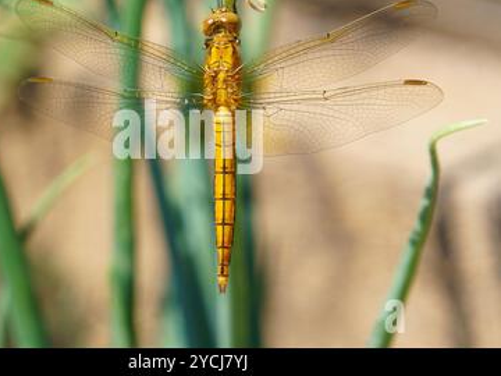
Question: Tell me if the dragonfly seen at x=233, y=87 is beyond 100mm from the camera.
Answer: yes

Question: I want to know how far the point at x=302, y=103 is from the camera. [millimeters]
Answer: 248

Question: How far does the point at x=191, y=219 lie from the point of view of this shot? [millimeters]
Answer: 247

